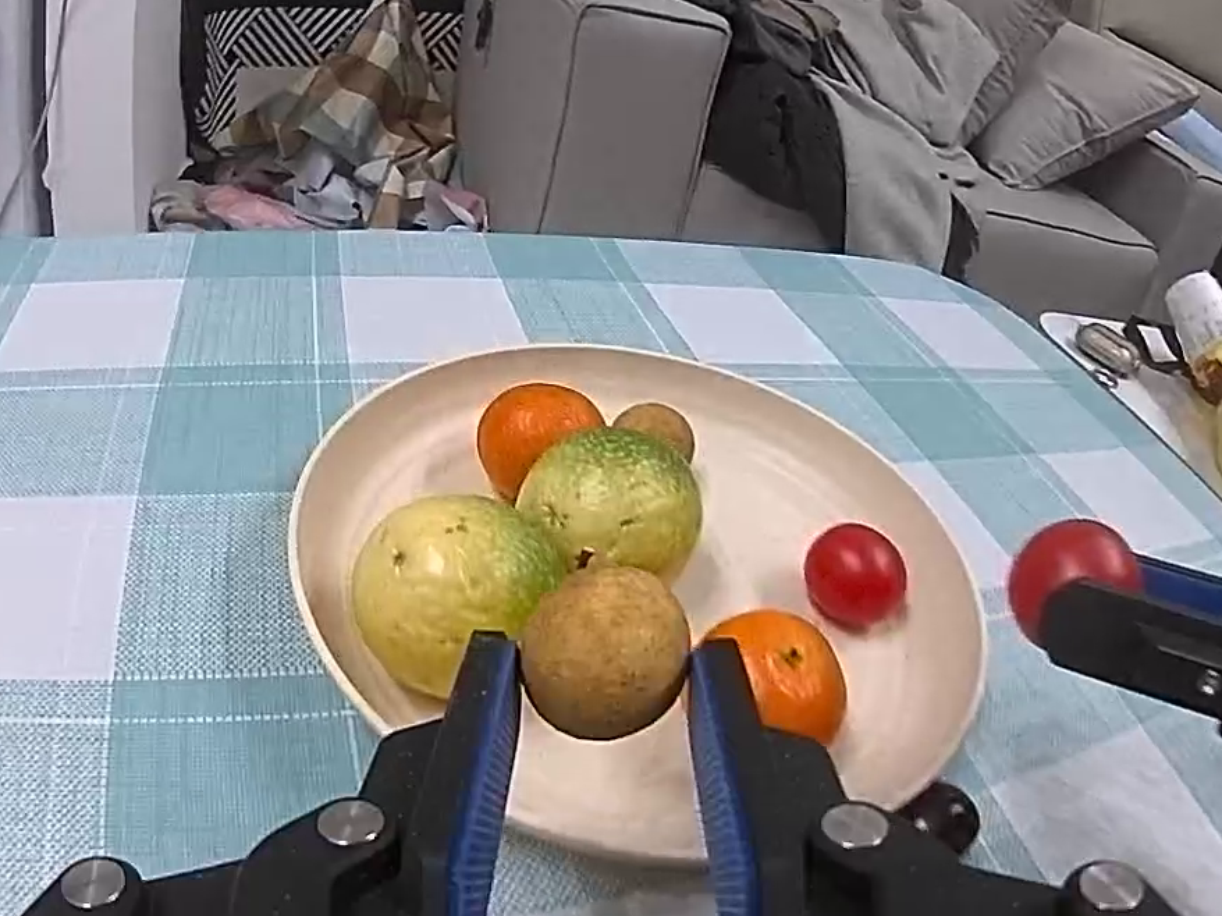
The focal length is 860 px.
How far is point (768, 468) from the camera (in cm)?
30.1
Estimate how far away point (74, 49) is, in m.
0.852
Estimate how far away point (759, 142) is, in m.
0.960
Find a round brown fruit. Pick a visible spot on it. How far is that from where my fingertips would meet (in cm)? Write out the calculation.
Where the fingertips would meet: pixel (598, 660), depth ≈ 13.1 cm
Round brown fruit: pixel (607, 636), depth ≈ 11.4 cm
Ahead = object depth − fingertip depth = 11.4 − 13.1 = -1.7 cm
Right of the fingertips ≈ 0.1 cm
Down from the fingertips ≈ -0.8 cm
Straight-line distance = √(ahead² + right² + down²) = √((-1.7)² + 0.1² + (-0.8)²) = 1.9 cm
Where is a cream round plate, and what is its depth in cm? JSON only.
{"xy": [784, 474], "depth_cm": 29.8}
